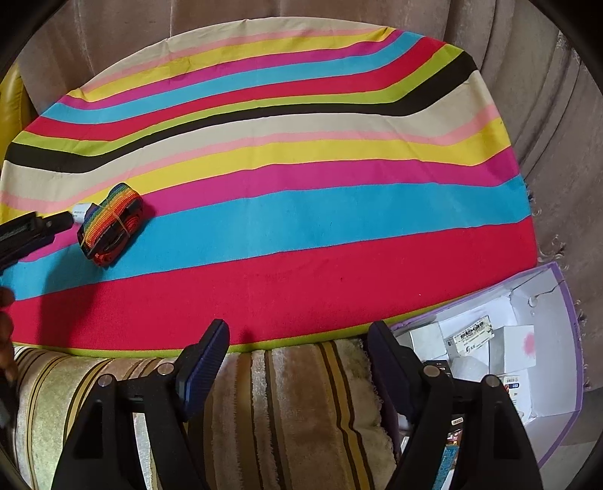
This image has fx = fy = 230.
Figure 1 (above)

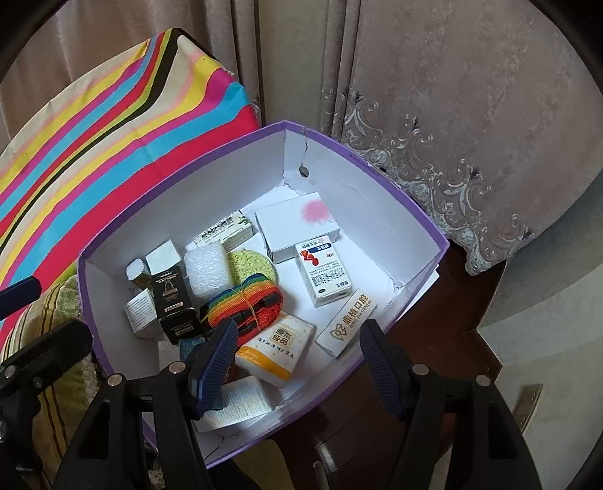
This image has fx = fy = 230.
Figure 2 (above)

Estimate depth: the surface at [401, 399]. 6.5 centimetres
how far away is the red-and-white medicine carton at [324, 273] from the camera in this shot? 25.4 centimetres
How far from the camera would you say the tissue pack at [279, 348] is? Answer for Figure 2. 20.0 centimetres
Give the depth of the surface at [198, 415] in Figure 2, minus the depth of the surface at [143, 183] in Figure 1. -16.4 centimetres
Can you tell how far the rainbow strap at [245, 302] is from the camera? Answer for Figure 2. 19.2 centimetres
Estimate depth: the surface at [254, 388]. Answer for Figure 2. 19.2 centimetres
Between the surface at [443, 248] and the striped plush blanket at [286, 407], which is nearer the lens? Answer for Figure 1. The striped plush blanket at [286, 407]
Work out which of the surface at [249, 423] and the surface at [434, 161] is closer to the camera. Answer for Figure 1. The surface at [249, 423]
